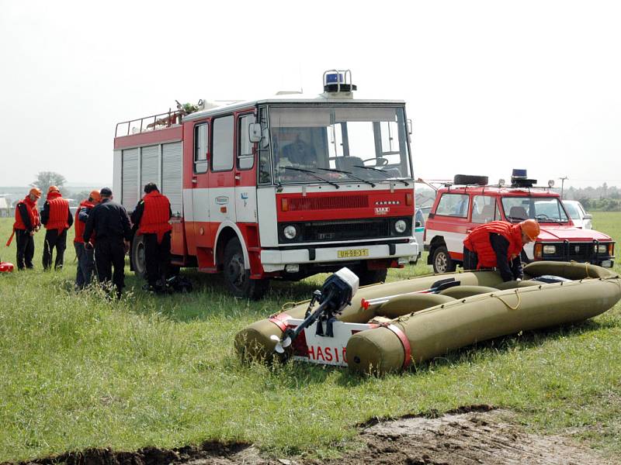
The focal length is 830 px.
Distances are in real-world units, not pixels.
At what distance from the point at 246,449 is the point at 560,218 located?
10573mm

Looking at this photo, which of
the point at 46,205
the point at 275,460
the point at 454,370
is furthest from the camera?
the point at 46,205

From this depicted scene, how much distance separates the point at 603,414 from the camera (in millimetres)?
6410

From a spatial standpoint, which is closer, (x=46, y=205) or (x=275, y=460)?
(x=275, y=460)

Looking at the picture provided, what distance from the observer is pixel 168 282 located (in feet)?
45.1

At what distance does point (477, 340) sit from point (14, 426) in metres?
4.36

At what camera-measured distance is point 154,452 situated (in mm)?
5801

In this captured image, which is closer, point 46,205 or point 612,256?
point 612,256

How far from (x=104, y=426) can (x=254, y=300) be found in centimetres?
612

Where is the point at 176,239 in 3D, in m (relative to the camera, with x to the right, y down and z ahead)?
(-2.33, 0.11, 14.46)

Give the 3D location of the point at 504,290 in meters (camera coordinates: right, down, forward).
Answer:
(2.16, 0.65, 9.27)

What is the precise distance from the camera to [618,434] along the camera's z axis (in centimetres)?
598

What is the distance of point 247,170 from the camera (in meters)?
12.0

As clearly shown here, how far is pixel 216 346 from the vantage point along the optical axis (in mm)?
9117

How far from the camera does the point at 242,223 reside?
12211 millimetres

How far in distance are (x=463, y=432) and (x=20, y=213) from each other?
13.7 m

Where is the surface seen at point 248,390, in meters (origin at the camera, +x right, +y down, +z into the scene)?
(-0.54, 1.38, 7.20)

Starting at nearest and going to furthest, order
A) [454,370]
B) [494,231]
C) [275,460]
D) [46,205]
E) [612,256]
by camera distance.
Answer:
1. [275,460]
2. [454,370]
3. [494,231]
4. [612,256]
5. [46,205]

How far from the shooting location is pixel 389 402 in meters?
6.68

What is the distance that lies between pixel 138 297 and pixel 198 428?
6.95 m

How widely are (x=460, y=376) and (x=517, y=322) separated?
1378mm

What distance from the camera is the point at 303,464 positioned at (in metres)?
5.52

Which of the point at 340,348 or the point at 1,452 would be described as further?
the point at 340,348
